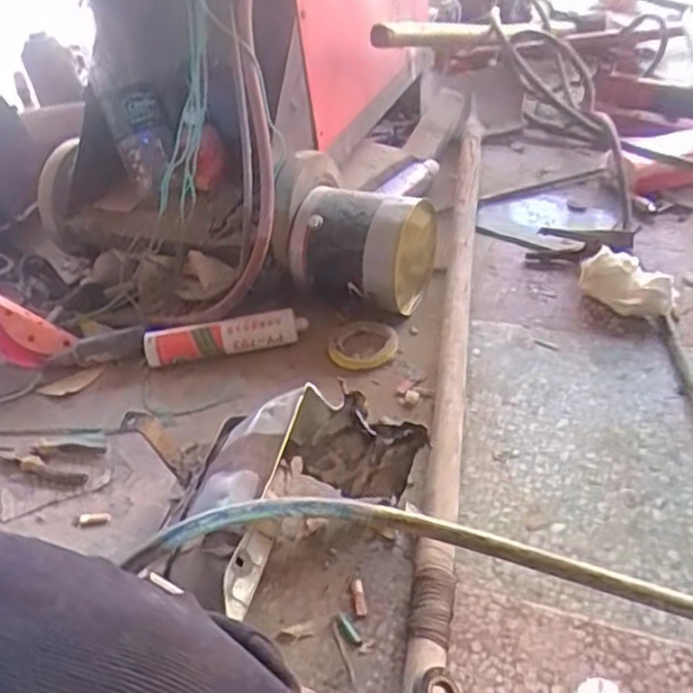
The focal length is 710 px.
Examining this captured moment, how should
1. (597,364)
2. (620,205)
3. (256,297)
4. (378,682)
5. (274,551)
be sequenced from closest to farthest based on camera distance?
(378,682) → (274,551) → (597,364) → (256,297) → (620,205)

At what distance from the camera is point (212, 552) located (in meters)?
0.551

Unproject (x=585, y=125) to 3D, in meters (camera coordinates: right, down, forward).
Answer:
(0.471, -0.435, 1.394)

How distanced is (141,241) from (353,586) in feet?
2.148

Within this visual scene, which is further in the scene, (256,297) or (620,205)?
(620,205)

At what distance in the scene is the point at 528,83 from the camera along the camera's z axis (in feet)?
5.187

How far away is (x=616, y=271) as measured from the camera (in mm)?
956

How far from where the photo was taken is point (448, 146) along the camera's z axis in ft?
5.006

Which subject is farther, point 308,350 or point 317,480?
point 308,350

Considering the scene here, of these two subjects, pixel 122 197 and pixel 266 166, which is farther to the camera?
pixel 122 197

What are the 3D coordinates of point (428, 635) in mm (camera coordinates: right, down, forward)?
(68, 240, 587)

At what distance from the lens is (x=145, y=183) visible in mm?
1123

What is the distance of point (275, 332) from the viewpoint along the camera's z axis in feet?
3.183

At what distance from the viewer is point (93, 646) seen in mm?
249

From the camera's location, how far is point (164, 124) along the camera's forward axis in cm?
110.1

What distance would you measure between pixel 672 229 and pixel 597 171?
235mm

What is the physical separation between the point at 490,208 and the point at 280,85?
0.465 meters

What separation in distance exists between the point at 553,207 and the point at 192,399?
2.266 feet

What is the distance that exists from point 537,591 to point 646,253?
0.632 m

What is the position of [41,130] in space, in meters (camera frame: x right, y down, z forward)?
(-0.504, -0.358, 1.171)

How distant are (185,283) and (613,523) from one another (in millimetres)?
678

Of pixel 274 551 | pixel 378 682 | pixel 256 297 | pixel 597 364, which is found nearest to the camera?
pixel 378 682

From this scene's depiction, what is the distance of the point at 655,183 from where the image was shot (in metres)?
1.252
